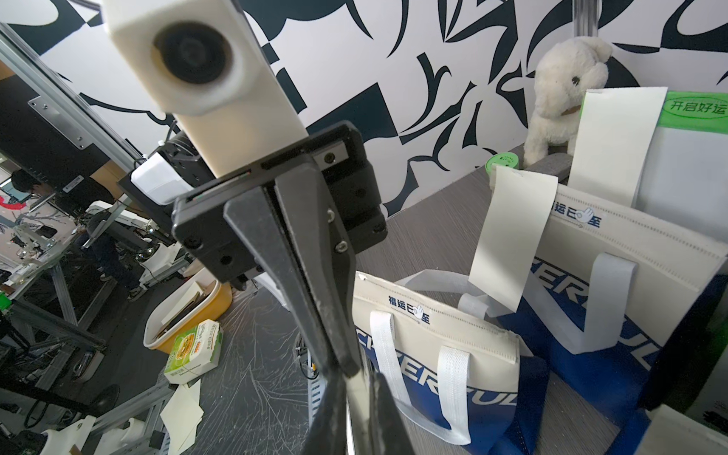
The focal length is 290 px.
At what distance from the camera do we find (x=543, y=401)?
14.90 inches

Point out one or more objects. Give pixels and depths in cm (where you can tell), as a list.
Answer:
- taller slip (613,146): 32.2 cm
- green-and-white bag (715,177)
- blue-and-white bag (626,266): 23.0 cm
- shorter slip (512,238): 31.1 cm

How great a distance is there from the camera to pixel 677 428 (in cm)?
14.7

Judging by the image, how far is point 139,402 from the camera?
0.72 meters

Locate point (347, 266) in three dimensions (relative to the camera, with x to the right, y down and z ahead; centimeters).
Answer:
(-0.9, 1.9, 15.3)

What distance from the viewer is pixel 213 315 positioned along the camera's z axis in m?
0.80

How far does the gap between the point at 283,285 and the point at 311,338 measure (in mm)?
22

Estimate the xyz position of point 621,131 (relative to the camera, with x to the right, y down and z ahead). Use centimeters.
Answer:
(28.5, -10.0, 31.3)

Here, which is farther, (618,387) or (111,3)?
(618,387)

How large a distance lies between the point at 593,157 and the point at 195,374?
86.7cm

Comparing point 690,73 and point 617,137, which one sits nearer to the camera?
point 617,137

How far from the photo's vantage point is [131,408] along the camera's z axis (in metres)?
0.72

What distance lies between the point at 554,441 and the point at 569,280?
0.20m

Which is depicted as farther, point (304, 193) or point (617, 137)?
point (617, 137)

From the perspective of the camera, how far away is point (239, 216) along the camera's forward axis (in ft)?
0.40

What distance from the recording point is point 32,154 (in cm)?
58.7

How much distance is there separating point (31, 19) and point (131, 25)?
27.85 inches

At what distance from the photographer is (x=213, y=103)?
101 mm
